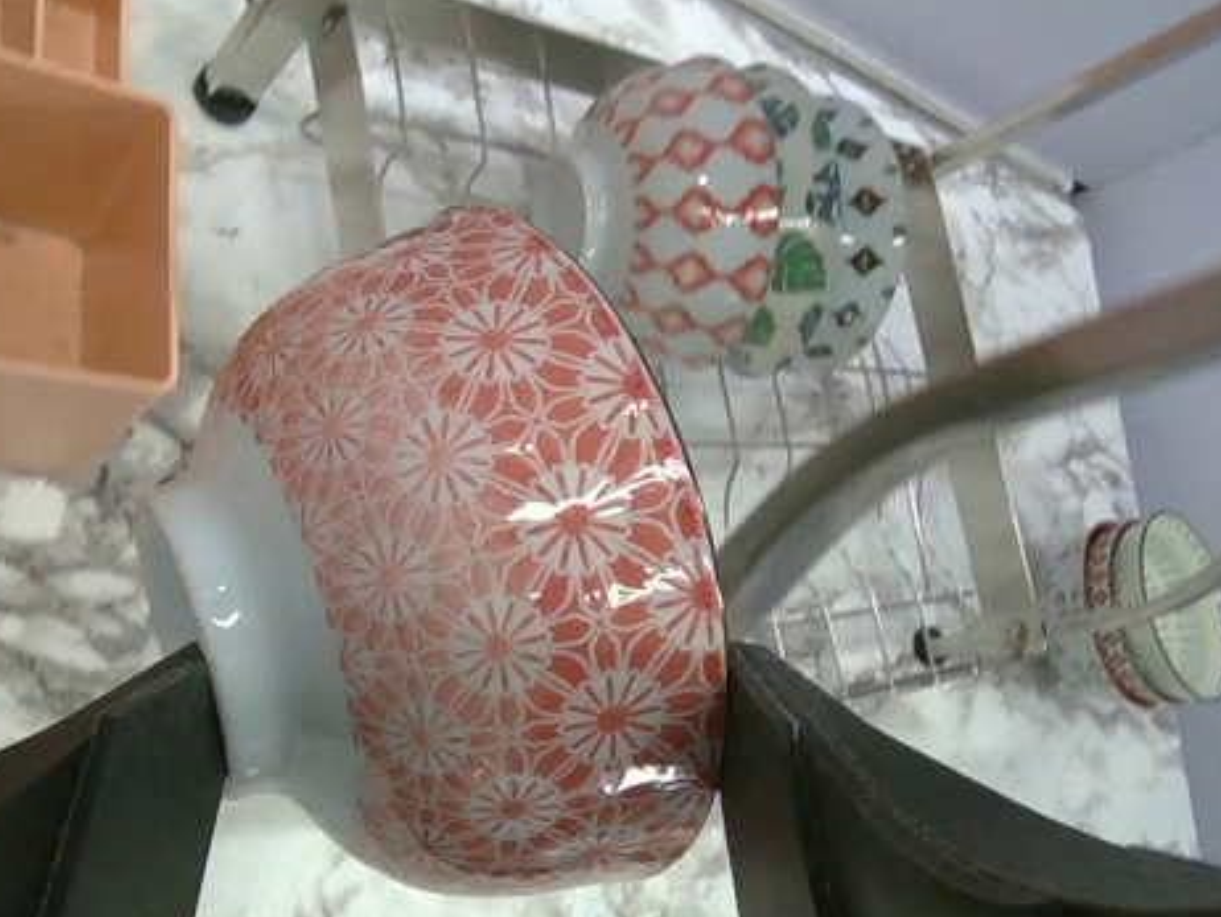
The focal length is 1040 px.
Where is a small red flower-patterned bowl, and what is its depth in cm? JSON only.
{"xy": [426, 543], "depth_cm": 12.5}
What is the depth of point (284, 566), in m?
0.132
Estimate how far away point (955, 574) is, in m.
0.634
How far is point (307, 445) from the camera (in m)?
0.133
